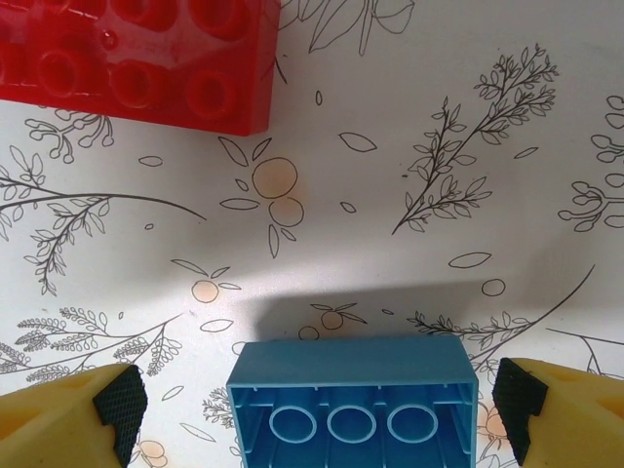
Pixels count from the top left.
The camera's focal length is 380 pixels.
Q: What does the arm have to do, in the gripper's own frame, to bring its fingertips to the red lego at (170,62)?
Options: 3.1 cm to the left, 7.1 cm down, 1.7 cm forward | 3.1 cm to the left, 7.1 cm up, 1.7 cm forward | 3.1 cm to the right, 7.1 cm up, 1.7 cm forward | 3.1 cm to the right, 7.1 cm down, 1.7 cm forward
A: 3.1 cm to the left, 7.1 cm up, 1.7 cm forward
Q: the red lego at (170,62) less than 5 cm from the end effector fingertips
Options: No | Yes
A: No
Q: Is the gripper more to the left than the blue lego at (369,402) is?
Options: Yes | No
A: Yes
